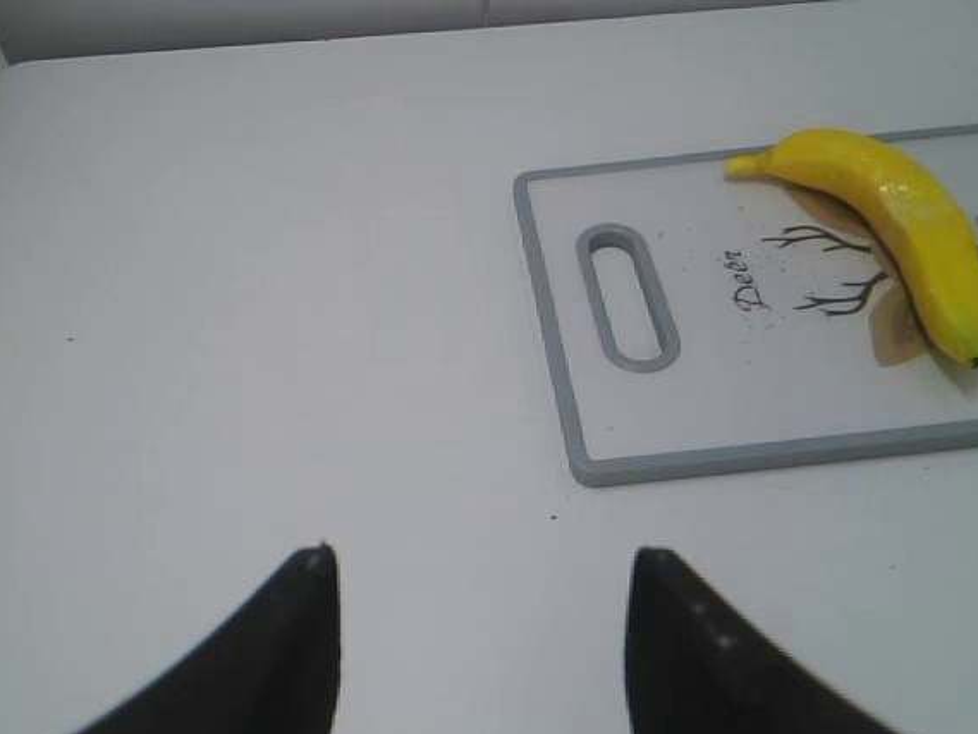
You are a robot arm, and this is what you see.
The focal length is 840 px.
Operator: If the end effector travels 0.5 metres straight along where it's pointed, does it stop short of the cutting board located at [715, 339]?
Options: Yes | No
Robot: No
Operator: Would you say the banana is less than 1 metre from the gripper's fingertips?
Options: No | Yes
Robot: Yes
Operator: For alignment with the cutting board, what lateral step should the arm take?
Options: left: 0.126 metres | right: 0.126 metres
Robot: right: 0.126 metres
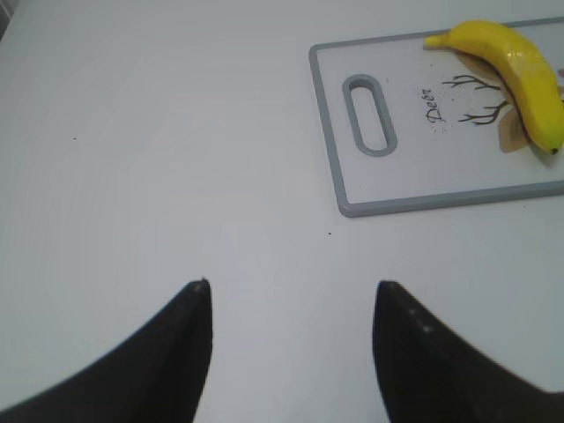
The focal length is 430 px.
Operator: If the end effector travels 0.2 metres straight along where it's pointed, does it stop short of the cutting board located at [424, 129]?
Options: No | Yes
Robot: Yes
Operator: Would you say the banana is less than 0.97 metres from the gripper's fingertips?
Options: No | Yes
Robot: Yes
Operator: For alignment with the cutting board, what lateral step should the arm take?
Options: right: 0.135 metres | left: 0.135 metres
Robot: right: 0.135 metres
